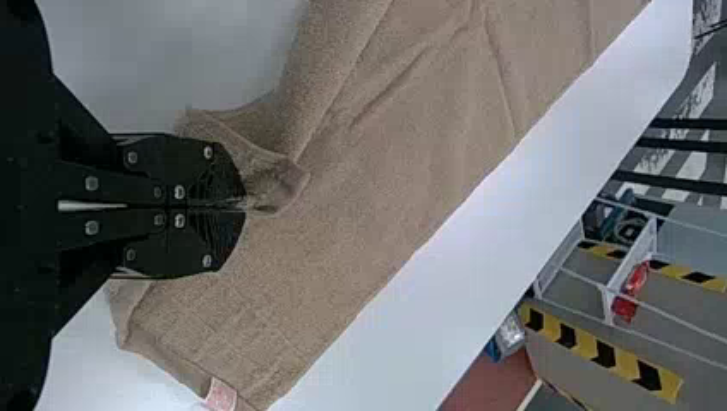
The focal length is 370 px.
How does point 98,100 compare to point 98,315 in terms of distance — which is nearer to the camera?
point 98,100

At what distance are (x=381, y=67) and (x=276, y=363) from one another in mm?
262

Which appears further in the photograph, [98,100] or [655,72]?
[655,72]

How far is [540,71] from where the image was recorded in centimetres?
44.5

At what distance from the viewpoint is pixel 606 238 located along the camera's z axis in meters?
2.389

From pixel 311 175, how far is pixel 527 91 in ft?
0.970

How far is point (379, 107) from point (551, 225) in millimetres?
369

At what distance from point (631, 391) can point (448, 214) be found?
6.968 ft

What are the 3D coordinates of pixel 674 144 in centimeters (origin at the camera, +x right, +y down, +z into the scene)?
(173.6, -33.7, 209.4)

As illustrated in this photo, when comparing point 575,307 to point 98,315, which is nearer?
point 98,315

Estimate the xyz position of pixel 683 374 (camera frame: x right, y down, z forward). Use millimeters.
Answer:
(1432, 778, 1685)

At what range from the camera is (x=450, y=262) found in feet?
1.403

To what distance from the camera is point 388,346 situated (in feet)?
1.298

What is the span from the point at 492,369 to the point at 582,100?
2.177m

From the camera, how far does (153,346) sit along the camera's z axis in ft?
0.814

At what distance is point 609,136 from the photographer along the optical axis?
60.6cm

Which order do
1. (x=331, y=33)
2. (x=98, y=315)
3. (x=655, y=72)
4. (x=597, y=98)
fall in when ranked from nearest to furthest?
(x=98, y=315)
(x=331, y=33)
(x=597, y=98)
(x=655, y=72)

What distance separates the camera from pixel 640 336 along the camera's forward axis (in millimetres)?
1863

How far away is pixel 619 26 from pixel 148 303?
67.4 centimetres

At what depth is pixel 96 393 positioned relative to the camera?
0.778ft

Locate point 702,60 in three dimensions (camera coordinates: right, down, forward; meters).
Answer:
(2.943, -1.267, 3.268)

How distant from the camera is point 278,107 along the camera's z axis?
0.862 feet

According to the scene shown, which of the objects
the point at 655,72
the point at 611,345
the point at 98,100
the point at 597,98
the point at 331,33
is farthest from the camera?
the point at 611,345
